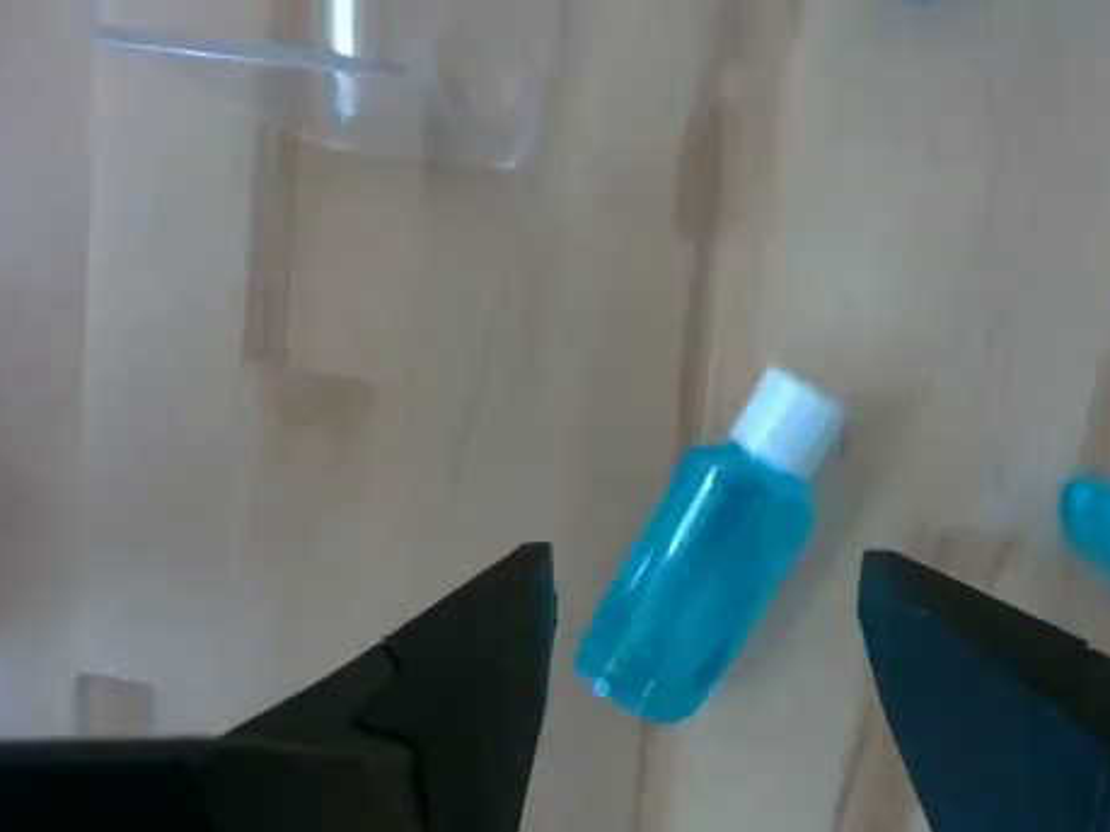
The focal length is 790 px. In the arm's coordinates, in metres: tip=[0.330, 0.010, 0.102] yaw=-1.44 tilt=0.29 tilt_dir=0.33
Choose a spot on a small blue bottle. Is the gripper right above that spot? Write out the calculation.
Small blue bottle: at (704, 581)
Going straight down, the gripper lands at: (702, 511)
Gap right in the image ≈ 0.001 m
Gap up in the image ≈ -0.015 m
Image right, in the arm's axes = (cos(yaw), sin(yaw)) = (cos(-1.44), sin(-1.44)) = (0.130, -0.991)
Image up, in the arm's axes = (-sin(yaw), cos(yaw)) = (0.991, 0.130)
Move = gap right · image right + gap up · image up = 0.001 · (0.130, -0.991) + (-0.015) · (0.991, 0.130) = (-0.015, -0.003) m
Target = tip + move = (0.330, 0.010) + (-0.015, -0.003) = (0.315, 0.007) m
Length of the move = √((-0.015)² + (-0.003)²) = 0.015 m
Lined up (within 0.02 m)? 0.015 < 0.02, so yes
